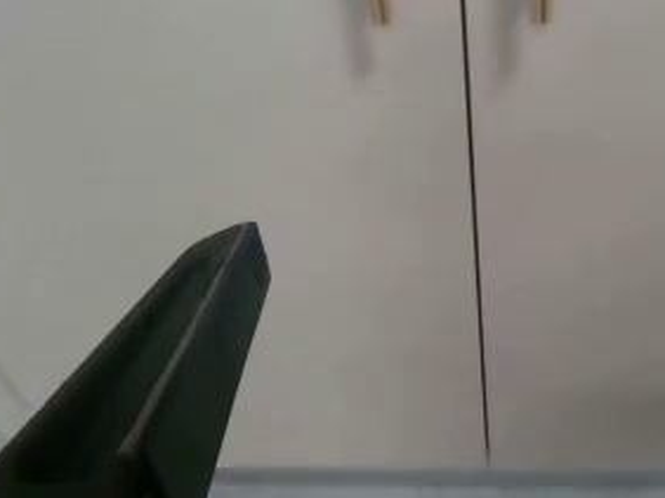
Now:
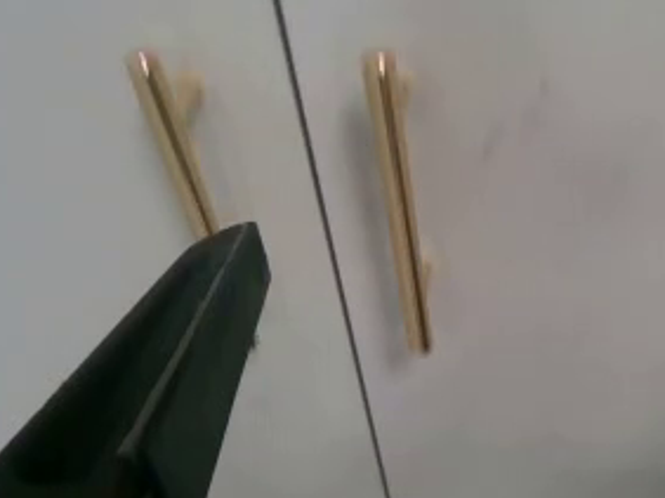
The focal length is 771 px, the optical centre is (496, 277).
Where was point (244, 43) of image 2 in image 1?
out of view
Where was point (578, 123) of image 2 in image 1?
out of view
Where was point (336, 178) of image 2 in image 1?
out of view
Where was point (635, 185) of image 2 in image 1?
out of view
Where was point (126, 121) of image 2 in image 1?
out of view
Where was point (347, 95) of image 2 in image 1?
out of view
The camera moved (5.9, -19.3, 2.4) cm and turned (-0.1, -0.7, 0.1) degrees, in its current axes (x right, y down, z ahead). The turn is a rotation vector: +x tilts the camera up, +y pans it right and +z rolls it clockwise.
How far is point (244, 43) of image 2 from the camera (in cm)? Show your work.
Same point in image 1: out of view, so can't triangulate
Depth by eye ~ 26.1 cm
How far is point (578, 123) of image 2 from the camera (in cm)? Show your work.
Same point in image 1: out of view, so can't triangulate
Depth by eye ~ 28.5 cm
